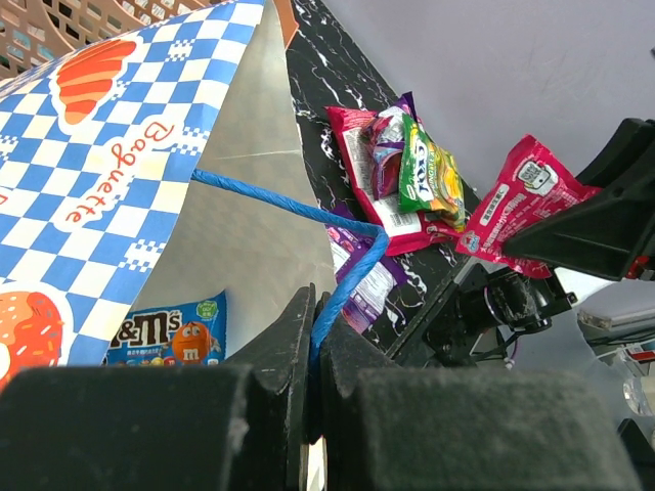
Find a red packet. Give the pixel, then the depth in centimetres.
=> column 358, row 144, 57.3 centimeters
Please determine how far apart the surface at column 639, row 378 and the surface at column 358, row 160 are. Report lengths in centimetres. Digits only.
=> 70.0
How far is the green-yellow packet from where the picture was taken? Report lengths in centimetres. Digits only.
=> 56.6
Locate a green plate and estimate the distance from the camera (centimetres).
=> can't see any green plate
